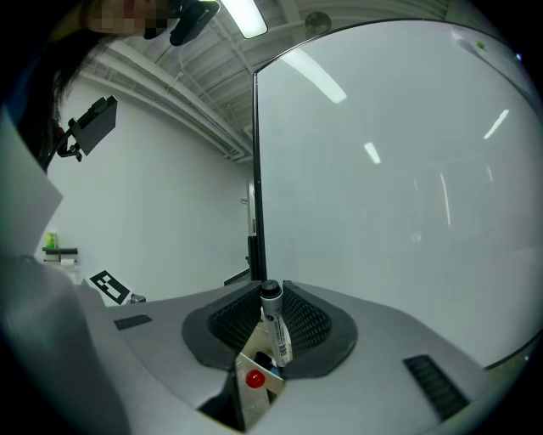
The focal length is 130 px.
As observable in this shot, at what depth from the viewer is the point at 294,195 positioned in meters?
0.22

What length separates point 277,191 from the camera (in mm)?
243

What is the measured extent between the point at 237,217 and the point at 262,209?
219.0 centimetres

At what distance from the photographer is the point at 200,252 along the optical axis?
150.7 cm

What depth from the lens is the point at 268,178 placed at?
0.26 meters

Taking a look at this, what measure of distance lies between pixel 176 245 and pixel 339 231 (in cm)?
157.1

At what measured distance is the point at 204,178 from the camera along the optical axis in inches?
66.55

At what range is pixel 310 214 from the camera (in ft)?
0.66

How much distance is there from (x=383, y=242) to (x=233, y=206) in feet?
7.63

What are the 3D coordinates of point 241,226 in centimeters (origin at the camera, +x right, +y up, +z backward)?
(-59.2, -15.6, -246.1)

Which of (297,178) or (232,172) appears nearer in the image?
(297,178)

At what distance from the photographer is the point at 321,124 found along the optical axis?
0.19 metres

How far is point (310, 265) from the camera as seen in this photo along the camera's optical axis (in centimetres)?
19.8

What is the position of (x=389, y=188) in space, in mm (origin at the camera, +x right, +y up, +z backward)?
(156, 40, -132)

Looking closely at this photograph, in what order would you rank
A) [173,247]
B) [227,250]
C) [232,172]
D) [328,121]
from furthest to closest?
1. [232,172]
2. [227,250]
3. [173,247]
4. [328,121]

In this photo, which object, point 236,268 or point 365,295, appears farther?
point 236,268

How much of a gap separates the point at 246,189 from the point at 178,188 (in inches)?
62.57
